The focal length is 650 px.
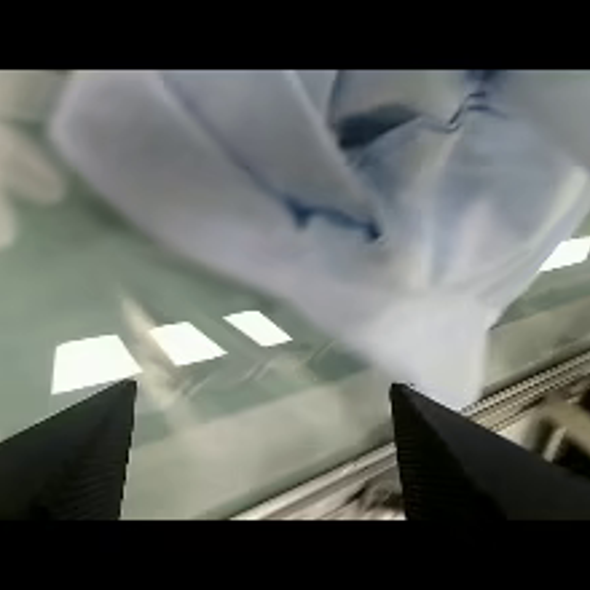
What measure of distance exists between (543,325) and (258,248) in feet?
0.945

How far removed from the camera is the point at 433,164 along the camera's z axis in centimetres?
30.9

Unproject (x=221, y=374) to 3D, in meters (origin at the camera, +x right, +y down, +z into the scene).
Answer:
(-0.030, 0.032, 0.263)

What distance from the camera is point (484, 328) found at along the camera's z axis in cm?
40.5

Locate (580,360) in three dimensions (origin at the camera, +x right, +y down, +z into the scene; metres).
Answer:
(0.233, 0.054, 0.533)

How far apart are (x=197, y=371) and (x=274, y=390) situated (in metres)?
0.048

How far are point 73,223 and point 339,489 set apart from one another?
0.729 feet

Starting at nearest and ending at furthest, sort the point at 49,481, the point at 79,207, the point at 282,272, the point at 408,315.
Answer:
the point at 49,481, the point at 79,207, the point at 282,272, the point at 408,315

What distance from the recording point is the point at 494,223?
365mm

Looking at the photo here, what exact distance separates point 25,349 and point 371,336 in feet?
0.573

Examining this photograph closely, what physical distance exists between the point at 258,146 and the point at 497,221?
0.181 meters

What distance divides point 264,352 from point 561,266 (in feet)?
0.870

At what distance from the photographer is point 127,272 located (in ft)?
0.714

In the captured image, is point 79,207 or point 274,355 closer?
point 79,207

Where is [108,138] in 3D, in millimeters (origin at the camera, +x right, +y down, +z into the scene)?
(-58, -49, 198)

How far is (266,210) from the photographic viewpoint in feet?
0.818

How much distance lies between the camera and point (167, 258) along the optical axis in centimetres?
22.7

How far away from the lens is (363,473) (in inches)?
14.38

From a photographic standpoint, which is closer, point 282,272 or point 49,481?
point 49,481

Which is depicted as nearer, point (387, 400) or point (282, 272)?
point (282, 272)

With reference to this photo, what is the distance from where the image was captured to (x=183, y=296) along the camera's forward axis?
237mm

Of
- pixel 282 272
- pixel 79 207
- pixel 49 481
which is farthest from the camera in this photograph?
pixel 282 272

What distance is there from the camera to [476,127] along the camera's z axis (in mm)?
323
